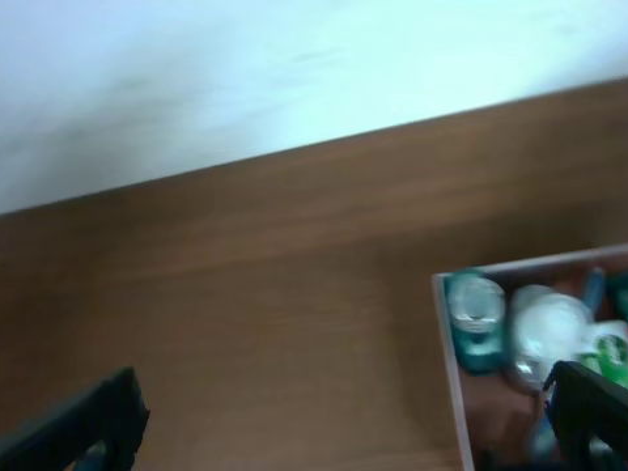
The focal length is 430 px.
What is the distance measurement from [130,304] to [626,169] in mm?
622

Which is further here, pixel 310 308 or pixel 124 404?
pixel 310 308

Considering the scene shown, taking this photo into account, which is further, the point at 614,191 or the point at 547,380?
the point at 614,191

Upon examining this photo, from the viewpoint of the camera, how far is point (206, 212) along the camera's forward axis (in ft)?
1.949

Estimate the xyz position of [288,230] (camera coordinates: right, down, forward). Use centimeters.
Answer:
(-3.1, -0.6, 54.2)

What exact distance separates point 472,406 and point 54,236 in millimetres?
620

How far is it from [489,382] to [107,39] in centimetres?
51.0

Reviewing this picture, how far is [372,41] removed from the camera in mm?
445

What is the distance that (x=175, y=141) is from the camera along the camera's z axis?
0.584 metres

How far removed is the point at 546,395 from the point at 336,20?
41.9 cm

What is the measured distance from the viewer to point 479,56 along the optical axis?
46.4 centimetres

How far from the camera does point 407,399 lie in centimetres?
42.5

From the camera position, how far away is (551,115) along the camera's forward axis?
0.494 m

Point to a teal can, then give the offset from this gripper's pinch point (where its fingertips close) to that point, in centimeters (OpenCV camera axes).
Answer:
[472, 319], offset (9.9, 2.2, 18.0)

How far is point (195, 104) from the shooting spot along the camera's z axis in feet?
1.715

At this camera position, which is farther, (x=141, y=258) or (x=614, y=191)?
(x=141, y=258)

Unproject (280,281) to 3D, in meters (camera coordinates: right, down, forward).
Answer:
(-0.039, 0.056, 0.519)

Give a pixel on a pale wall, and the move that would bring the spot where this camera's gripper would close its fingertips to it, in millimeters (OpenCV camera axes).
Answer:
(261, 79), offset (-67, -211, 394)

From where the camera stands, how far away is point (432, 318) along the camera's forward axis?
44.7 cm
